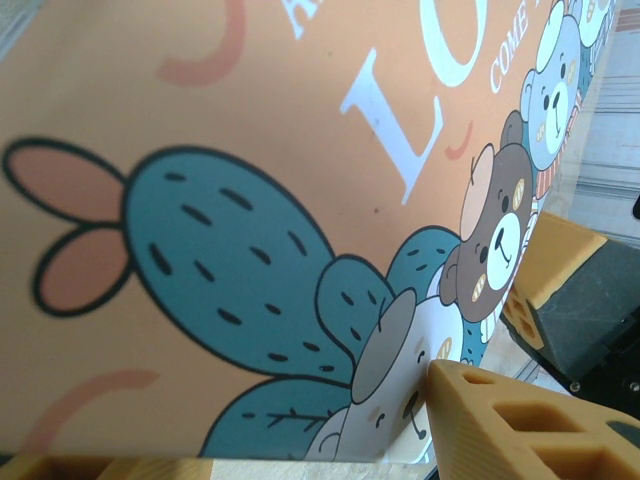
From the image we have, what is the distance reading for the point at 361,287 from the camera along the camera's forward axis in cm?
6.4

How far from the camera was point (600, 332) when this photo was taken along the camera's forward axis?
0.156m

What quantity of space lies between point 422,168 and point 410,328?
33 mm

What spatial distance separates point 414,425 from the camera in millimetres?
94

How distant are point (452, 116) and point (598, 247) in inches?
4.28

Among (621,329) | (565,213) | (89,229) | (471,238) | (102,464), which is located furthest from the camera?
(565,213)

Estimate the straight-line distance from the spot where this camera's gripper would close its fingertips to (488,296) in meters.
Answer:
0.055

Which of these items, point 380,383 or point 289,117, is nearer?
point 289,117

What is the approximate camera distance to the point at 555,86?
0.375 ft

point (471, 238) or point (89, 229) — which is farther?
point (471, 238)

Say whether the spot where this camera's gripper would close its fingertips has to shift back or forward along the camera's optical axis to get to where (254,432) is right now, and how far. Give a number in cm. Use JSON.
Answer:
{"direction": "back", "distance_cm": 3.6}

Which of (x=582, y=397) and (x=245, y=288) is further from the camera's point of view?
(x=582, y=397)

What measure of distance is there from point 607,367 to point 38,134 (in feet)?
0.660

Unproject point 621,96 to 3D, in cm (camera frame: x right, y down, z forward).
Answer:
(42.1, -19.8, 53.6)

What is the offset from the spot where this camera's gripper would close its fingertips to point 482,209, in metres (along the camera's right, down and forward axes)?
(0.038, -0.042, 0.001)

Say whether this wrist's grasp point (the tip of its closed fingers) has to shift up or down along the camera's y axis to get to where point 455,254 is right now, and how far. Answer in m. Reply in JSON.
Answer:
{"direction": "up", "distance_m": 0.031}

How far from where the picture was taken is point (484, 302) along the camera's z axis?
11.1cm

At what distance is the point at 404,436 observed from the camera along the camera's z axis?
0.091 meters

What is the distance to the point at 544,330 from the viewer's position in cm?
15.2

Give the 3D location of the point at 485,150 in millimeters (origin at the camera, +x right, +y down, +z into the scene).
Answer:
(38, -20, 87)

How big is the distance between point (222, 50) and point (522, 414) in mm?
77

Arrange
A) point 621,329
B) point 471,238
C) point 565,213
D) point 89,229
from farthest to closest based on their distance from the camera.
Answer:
point 565,213, point 621,329, point 471,238, point 89,229

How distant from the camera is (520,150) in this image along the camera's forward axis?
0.343ft

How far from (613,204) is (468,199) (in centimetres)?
61.6

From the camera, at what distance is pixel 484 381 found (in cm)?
7.9

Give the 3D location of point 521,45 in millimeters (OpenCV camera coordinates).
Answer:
(47, -44, 88)
